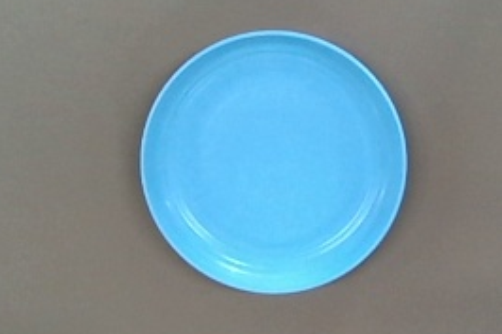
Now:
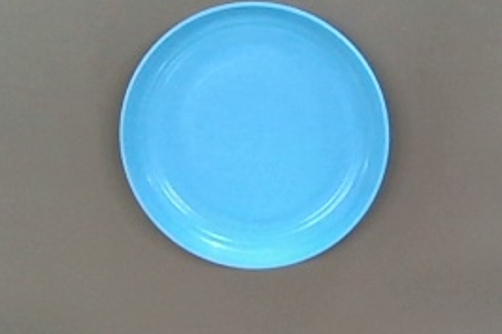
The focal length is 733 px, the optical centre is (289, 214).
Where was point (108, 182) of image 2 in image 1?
[126, 203]
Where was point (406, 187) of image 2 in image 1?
[421, 216]
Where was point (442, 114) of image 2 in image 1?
[459, 145]
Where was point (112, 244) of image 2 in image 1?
[127, 265]
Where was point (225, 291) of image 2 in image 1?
[238, 314]
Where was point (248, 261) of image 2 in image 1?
[263, 285]
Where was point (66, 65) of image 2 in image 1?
[90, 87]
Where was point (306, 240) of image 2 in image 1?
[321, 266]
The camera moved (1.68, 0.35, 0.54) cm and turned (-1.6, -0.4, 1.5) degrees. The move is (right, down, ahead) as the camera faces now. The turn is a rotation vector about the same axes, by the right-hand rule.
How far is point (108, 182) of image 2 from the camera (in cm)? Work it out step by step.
Same point in image 1: (126, 203)
Lens distortion: small
Corrected for the turn = (126, 203) rotated by (1.6, 0.4, -1.5) degrees = (131, 187)
Shift in x = 131 − 108 = 23 px
Pixels from centre = 131 − 289 = -158 px
Depth = (focal length × move right − pixels from centre × move ahead) / shift = (733 × 1.68 − (-158) × 0.54) / 23 = (1231.44 − (-85.32)) / 23 = 1316.76 / 23 = 57.3 cm
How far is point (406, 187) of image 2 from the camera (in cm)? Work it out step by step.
Same point in image 1: (421, 216)
Lens distortion: small
Corrected for the turn = (421, 216) rotated by (1.6, 0.4, -1.5) degrees = (426, 192)
Shift in x = 426 − 406 = 20 px
Pixels from centre = 426 − 289 = 137 px
Depth = (focal length × move right − pixels from centre × move ahead) / shift = (733 × 1.68 − 137 × 0.54) / 20 = (1231.44 − 73.98) / 20 = 1157.46 / 20 = 57.9 cm
